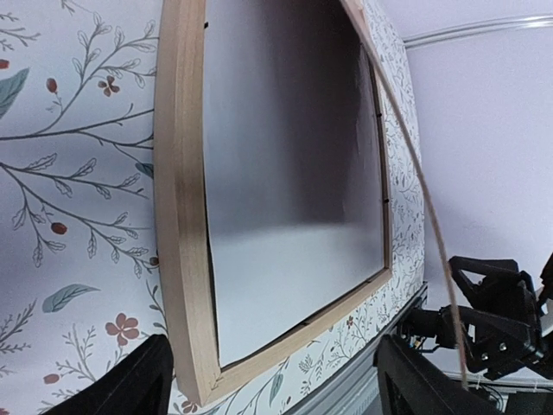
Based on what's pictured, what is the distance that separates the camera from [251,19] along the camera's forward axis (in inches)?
7.99

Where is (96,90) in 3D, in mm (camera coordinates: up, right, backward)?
(60, -95, -130)

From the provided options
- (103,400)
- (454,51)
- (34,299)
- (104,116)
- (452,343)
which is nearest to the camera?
(103,400)

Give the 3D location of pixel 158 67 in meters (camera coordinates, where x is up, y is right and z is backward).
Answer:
(0.082, -0.070, -0.156)

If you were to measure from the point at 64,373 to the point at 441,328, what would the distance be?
0.640 m

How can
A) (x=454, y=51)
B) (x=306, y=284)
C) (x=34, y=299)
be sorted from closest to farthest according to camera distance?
(x=34, y=299) < (x=306, y=284) < (x=454, y=51)

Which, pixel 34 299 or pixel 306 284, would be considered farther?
pixel 306 284

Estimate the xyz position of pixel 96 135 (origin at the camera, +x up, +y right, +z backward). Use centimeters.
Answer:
(3.5, -9.2, -13.1)

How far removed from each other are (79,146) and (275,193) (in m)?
0.137

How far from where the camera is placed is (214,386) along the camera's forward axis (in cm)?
15.3

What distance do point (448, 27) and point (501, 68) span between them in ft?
0.657

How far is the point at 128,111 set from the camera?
145 mm

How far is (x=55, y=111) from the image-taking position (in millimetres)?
113

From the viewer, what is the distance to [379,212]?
1.264 feet

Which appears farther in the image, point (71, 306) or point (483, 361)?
point (483, 361)

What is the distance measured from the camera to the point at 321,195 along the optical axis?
26.9cm

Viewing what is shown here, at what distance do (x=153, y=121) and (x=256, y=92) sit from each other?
8.2cm

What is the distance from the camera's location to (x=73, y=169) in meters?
0.122

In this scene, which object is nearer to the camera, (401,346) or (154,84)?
(401,346)

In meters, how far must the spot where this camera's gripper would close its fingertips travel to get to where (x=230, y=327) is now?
0.091

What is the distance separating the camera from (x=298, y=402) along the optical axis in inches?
10.10

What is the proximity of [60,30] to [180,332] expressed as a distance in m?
0.179

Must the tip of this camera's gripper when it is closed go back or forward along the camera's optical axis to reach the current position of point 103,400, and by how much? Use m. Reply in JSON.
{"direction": "back", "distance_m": 0.042}

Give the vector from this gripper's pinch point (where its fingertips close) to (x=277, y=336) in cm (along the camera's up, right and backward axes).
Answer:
(-5.1, 0.3, -11.8)

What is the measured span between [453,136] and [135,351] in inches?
33.73

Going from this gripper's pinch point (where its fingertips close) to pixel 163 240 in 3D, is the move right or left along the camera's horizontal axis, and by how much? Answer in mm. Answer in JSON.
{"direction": "left", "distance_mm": 59}

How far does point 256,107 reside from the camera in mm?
206
